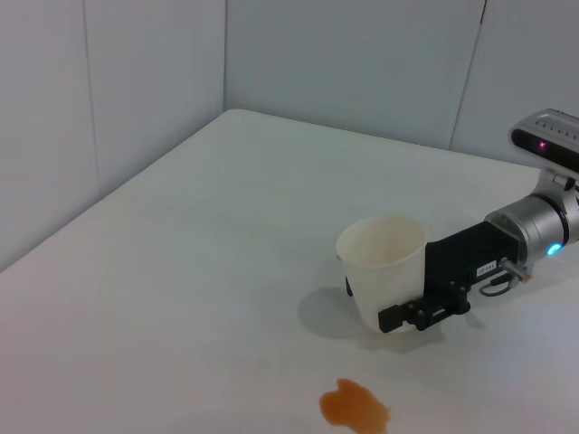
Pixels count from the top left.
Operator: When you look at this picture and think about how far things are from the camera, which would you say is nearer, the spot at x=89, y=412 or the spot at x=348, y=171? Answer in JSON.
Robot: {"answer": "spot at x=89, y=412"}
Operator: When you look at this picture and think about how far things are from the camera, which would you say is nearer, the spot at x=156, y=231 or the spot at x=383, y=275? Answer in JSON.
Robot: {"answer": "spot at x=383, y=275"}
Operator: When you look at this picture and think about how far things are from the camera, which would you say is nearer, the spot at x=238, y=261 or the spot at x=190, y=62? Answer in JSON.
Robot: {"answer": "spot at x=238, y=261"}
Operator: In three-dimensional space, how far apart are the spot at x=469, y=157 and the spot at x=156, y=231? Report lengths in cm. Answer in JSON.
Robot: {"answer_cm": 52.4}
